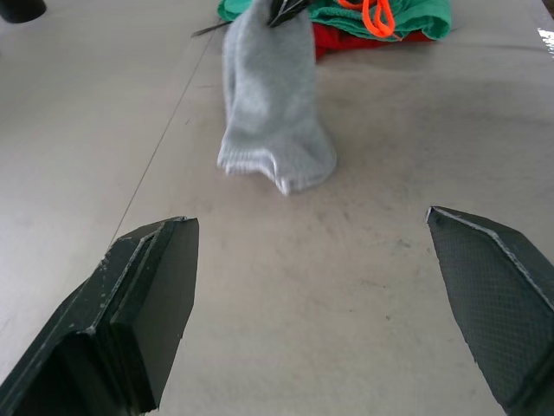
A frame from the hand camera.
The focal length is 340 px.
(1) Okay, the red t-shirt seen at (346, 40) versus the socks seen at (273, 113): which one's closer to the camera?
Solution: socks
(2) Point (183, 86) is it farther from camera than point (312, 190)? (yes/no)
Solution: Yes
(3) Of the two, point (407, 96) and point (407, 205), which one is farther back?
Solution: point (407, 96)
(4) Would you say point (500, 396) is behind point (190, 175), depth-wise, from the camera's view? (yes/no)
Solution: No
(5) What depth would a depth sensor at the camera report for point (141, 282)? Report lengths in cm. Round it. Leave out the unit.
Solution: 6
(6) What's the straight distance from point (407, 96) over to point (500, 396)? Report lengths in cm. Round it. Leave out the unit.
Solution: 30
